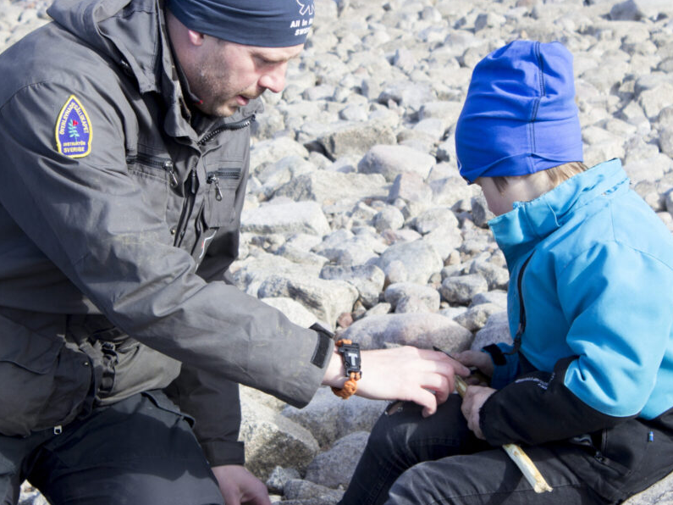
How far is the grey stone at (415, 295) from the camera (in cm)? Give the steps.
Edge pixels: (384, 298), (440, 296)
Physical size ≈ 20.5 cm
Size in pixels = √((440 − 384)² + (298 − 296)²) = 56 px
Focal length ≈ 990 px
Depth = focal length × physical size ÷ size in pixels = 990 × 20.5 ÷ 56 = 362.4 cm
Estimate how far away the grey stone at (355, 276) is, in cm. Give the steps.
Edge pixels: (323, 266), (378, 302)
Physical size ≈ 25.8 cm
Size in pixels = √((378 − 323)² + (302 − 266)²) = 66 px
Depth = focal length × physical size ÷ size in pixels = 990 × 25.8 ÷ 66 = 387.0 cm
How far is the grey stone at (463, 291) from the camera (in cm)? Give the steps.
Edge pixels: (439, 292), (488, 287)
Physical size ≈ 18.4 cm
Size in pixels = √((488 − 439)² + (292 − 287)²) = 49 px
Depth = focal length × physical size ÷ size in pixels = 990 × 18.4 ÷ 49 = 371.8 cm
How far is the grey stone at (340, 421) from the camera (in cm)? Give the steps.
Edge pixels: (282, 412), (386, 402)
Physical size ≈ 34.1 cm
Size in pixels = √((386 − 282)² + (412 − 402)²) = 104 px
Depth = focal length × physical size ÷ size in pixels = 990 × 34.1 ÷ 104 = 324.6 cm
